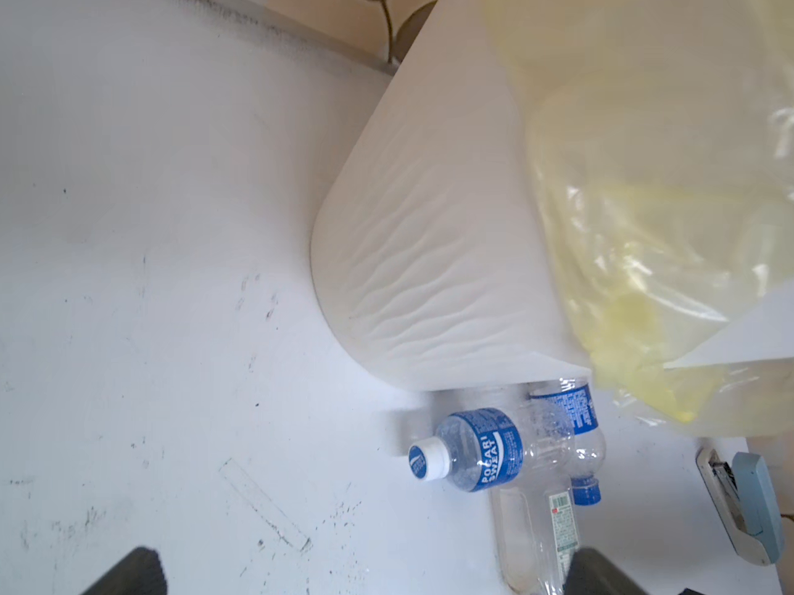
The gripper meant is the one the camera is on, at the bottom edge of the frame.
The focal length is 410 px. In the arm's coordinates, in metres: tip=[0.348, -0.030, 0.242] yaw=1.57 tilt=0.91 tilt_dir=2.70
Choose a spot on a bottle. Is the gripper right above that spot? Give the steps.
Bottle: at (485, 443)
Where the gripper would land: (208, 513)
Gap right in the picture ≈ 0.194 m
Gap up in the picture ≈ 0.045 m
Picture right, in the arm's axes = (cos(yaw), sin(yaw)) = (cos(1.57), sin(1.57)) = (0.001, 1.000)
Picture up, in the arm's axes = (-sin(yaw), cos(yaw)) = (-1.000, 0.001)
Move = gap right × picture right + gap up × picture up = 0.194 × (0.001, 1.000) + 0.045 × (-1.000, 0.001) = (-0.045, 0.194) m
Goal = tip + move = (0.348, -0.030) + (-0.045, 0.194) = (0.303, 0.164) m
Distance to move = √((-0.045)² + 0.194²) = 0.199 m
Lined up (within 0.02 m)? 0.199 ≥ 0.02, so no
